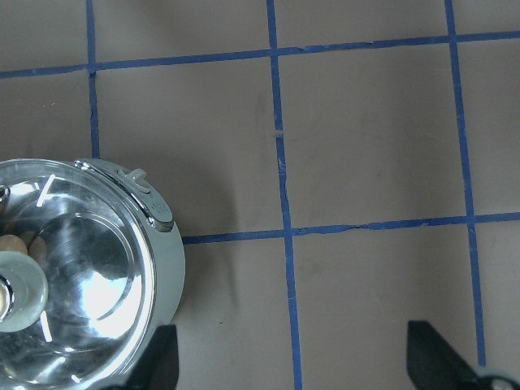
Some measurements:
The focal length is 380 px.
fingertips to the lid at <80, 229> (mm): 362
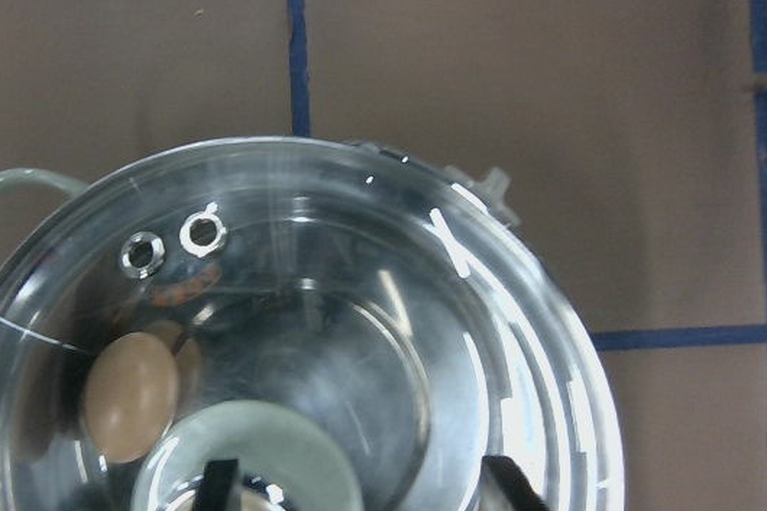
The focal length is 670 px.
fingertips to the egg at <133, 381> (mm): 166
